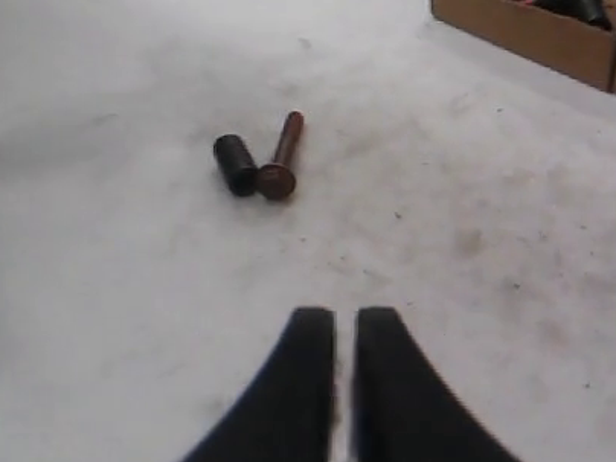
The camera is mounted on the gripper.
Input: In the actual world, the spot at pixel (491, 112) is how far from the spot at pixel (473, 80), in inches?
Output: 1.5 inches
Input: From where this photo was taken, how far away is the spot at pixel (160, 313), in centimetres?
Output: 32.9 centimetres
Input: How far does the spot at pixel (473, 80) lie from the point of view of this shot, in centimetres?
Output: 44.4 centimetres
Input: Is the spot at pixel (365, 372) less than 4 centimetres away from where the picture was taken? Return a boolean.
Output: False
